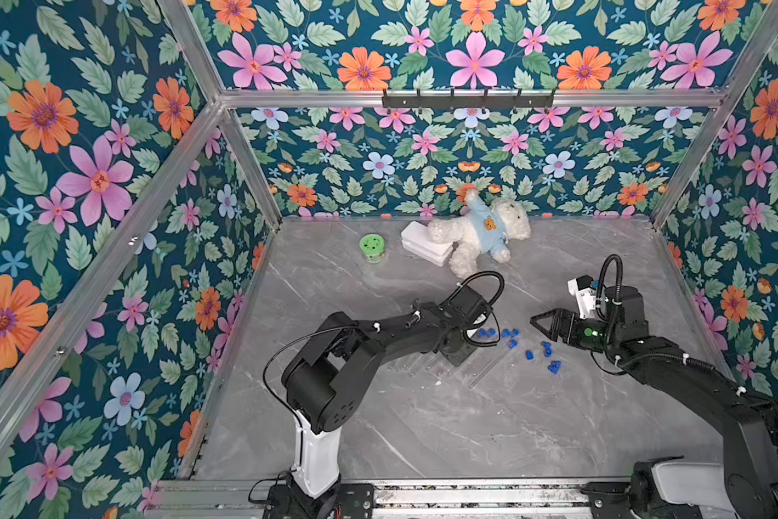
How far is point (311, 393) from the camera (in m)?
0.499
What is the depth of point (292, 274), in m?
1.106
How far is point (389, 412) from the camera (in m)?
0.869
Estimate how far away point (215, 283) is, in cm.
97.3
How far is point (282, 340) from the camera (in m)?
0.978
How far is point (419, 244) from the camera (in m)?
1.107
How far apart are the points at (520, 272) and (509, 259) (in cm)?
5.2
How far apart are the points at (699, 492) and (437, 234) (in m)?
0.728
